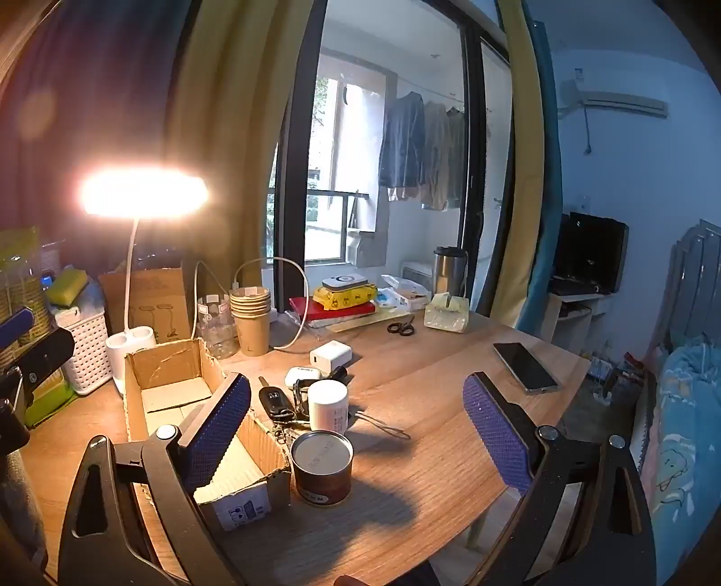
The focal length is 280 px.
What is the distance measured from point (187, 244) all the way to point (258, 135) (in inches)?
10.46

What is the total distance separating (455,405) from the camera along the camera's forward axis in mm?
361

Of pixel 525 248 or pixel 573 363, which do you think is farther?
pixel 525 248

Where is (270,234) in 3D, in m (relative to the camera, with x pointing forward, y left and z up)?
(0.750, 0.244, 0.172)

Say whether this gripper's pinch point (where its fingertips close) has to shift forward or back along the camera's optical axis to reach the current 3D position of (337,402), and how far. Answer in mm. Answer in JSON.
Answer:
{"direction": "forward", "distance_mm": 133}

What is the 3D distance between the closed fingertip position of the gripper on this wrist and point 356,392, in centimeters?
28.5

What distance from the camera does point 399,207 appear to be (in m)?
2.45

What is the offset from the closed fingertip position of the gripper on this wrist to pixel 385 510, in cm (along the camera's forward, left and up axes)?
(7.6, -2.7, -16.8)

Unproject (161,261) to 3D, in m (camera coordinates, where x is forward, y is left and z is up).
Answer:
(0.424, 0.364, 0.063)

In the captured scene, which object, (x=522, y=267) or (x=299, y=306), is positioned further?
(x=522, y=267)

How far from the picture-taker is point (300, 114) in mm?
612

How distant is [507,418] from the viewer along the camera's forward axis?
2.92 inches

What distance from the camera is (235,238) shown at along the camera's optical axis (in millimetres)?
552

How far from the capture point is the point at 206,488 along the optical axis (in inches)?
7.72

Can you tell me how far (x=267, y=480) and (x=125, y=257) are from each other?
475 millimetres

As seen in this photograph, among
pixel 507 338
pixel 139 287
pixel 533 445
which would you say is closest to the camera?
pixel 533 445

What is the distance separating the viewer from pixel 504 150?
116.4cm

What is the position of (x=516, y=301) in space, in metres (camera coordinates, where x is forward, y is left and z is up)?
(1.073, -0.702, -0.026)

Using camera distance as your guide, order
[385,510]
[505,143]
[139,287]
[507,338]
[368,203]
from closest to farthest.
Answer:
[385,510] → [139,287] → [507,338] → [505,143] → [368,203]

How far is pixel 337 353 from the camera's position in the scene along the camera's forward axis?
0.45 metres

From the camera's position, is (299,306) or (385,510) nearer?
(385,510)

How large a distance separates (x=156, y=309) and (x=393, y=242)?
7.709 ft

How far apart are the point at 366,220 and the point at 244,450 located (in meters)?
2.38

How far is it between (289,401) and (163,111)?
535 mm

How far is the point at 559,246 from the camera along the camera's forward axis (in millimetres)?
1455

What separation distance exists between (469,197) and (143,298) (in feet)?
3.97

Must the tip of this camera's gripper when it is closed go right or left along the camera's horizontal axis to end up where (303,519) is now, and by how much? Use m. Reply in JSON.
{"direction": "left", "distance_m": 0.050}
